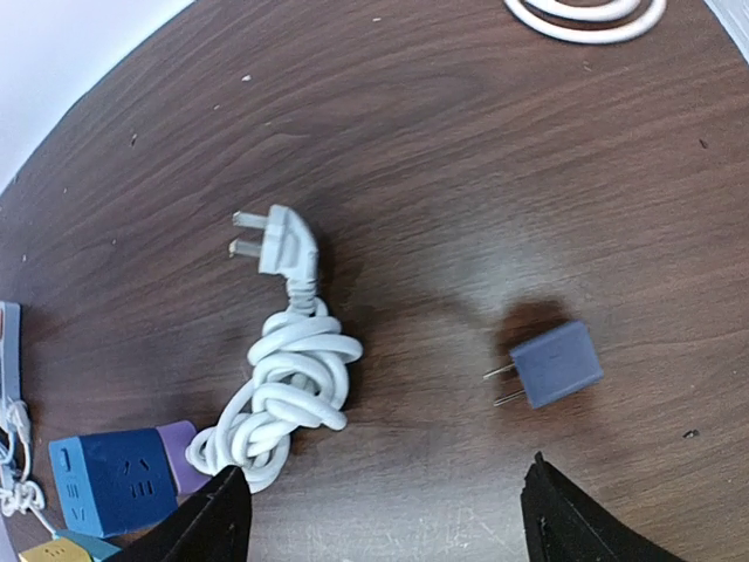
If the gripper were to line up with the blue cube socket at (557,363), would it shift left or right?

Going by the photo, right.

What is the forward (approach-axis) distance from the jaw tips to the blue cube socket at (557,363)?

Still 2.3 in.

